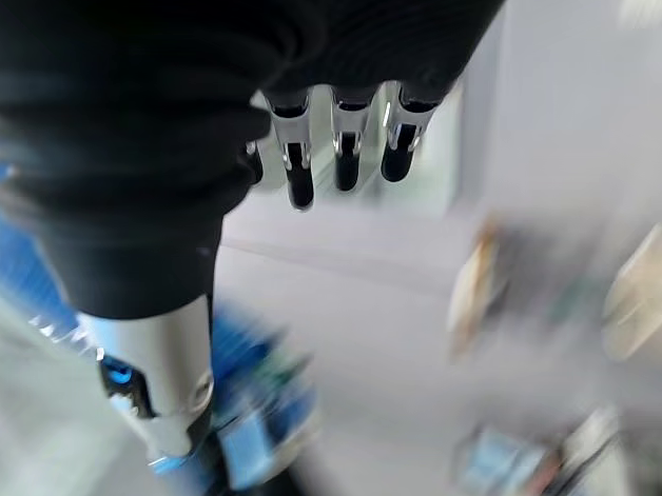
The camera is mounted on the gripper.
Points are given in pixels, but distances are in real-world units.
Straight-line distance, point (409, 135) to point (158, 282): twelve centimetres.
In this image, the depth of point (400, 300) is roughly eighty-five centimetres.
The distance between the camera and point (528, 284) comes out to sixty-six centimetres.
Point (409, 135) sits sixteen centimetres from the camera.
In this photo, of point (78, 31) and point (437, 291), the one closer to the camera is point (78, 31).
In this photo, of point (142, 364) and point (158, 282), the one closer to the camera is point (158, 282).
